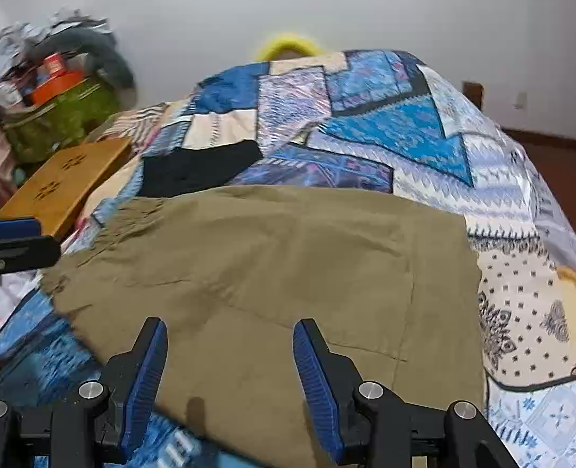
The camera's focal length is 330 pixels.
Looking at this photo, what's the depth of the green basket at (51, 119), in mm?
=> 1239
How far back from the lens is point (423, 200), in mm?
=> 421
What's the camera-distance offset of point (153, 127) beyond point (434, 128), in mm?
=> 416
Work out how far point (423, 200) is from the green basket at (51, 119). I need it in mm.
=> 1645
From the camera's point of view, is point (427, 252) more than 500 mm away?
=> No
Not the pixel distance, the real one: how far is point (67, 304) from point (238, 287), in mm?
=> 144
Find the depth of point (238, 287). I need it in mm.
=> 218
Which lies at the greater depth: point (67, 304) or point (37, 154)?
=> point (37, 154)
